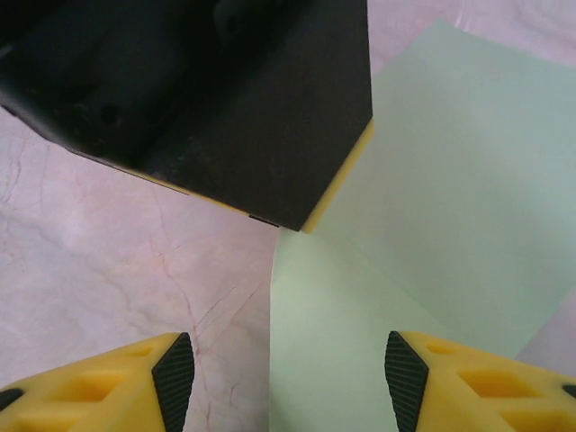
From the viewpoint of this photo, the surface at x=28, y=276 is 15.0 cm away.
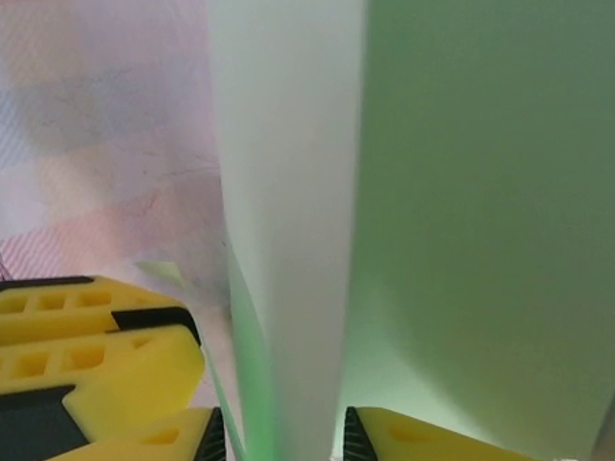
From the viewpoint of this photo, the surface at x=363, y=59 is 8.7 cm away.
